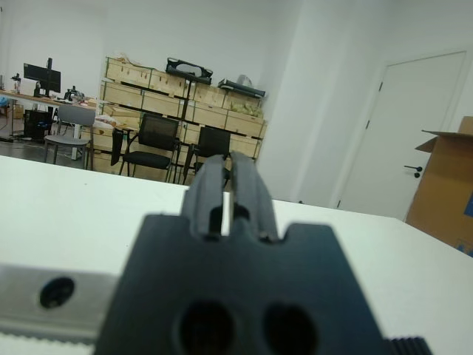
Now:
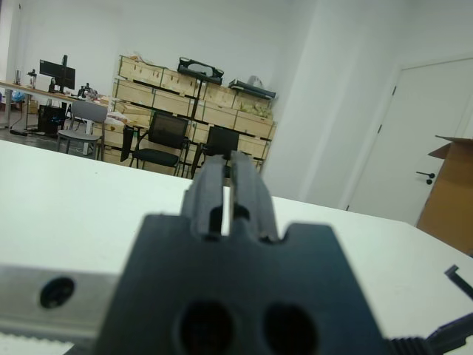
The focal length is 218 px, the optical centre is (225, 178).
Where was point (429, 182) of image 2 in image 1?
[416, 175]
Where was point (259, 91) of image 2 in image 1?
[248, 90]
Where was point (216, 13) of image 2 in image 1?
[203, 13]
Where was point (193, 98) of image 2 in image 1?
[182, 99]
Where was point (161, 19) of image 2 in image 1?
[147, 20]
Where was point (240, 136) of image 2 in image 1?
[231, 136]
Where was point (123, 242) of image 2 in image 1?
[115, 254]
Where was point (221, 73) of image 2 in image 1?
[210, 73]
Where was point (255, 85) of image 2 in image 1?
[244, 84]
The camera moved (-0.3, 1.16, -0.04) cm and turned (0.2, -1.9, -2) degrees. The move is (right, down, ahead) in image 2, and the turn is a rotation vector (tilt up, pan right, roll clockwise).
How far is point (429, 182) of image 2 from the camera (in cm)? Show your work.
Same point in image 1: (416, 175)
Lens distortion: small
Corrected for the turn = (416, 175) rotated by (-0.2, 1.9, 2) degrees = (429, 183)
Parallax in y = 183 − 182 = 1 px, too small to triangulate
Depth by eye ≈ 184.8 cm
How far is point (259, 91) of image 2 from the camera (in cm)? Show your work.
Same point in image 1: (248, 90)
Lens distortion: small
Corrected for the turn = (248, 90) rotated by (-0.2, 1.9, 2) degrees = (258, 91)
Parallax in x = 258 − 259 = -1 px, too small to triangulate
Depth by eye ≈ 277.6 cm
